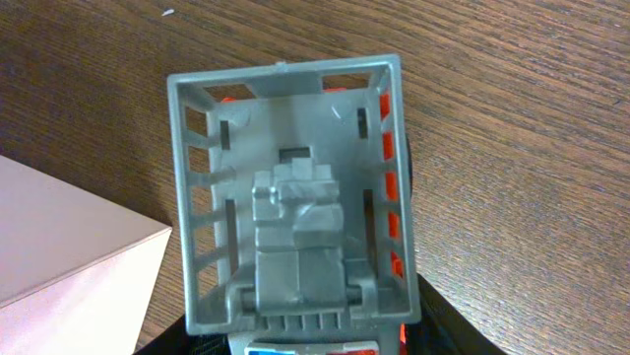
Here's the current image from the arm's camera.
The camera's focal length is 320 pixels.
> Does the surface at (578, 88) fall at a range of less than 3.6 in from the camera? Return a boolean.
False
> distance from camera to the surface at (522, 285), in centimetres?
~13.2 cm
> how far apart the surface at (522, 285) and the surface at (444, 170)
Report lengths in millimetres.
~58 mm
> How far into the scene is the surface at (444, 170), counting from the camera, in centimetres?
~13.1 cm
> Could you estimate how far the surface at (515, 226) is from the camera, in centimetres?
~13.0 cm
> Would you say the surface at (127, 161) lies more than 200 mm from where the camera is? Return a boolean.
False
